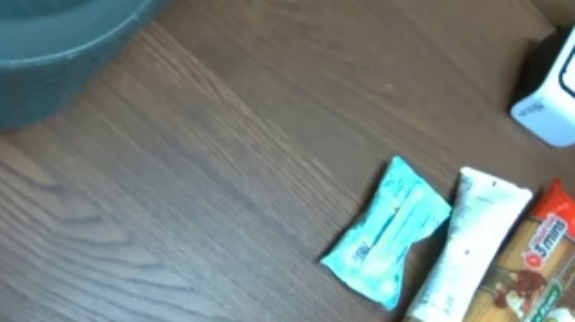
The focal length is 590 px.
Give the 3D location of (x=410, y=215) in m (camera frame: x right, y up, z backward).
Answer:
(0.117, -0.052, -0.554)

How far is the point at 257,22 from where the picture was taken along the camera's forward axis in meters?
0.570

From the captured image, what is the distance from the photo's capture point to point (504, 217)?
22.88 inches

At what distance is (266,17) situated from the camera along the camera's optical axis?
0.576 metres

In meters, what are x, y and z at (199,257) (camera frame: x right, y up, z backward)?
(-0.073, -0.081, -0.497)

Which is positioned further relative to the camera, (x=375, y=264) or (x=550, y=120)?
(x=550, y=120)

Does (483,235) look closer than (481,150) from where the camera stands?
Yes

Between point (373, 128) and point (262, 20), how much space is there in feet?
0.498

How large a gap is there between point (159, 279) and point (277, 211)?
119 millimetres

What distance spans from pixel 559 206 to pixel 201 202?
1.268 feet

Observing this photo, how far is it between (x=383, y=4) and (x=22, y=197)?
40.4 cm

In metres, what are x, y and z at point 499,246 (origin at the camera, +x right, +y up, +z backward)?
(0.227, -0.091, -0.619)

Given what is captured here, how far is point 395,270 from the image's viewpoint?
1.758ft

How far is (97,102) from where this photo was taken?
0.493 m

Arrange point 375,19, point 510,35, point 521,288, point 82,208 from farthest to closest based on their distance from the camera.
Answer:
point 510,35 → point 375,19 → point 521,288 → point 82,208

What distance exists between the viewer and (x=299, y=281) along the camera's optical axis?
0.527 meters

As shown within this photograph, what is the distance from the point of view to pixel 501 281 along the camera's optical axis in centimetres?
57.7

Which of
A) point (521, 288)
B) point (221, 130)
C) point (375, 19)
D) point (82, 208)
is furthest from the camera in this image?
point (375, 19)

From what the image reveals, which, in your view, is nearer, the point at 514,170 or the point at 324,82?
the point at 324,82

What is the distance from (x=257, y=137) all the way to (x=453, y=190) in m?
0.223

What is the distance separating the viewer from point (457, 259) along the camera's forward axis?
0.547m

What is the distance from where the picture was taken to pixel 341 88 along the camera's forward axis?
1.939 feet

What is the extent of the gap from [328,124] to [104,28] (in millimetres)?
311
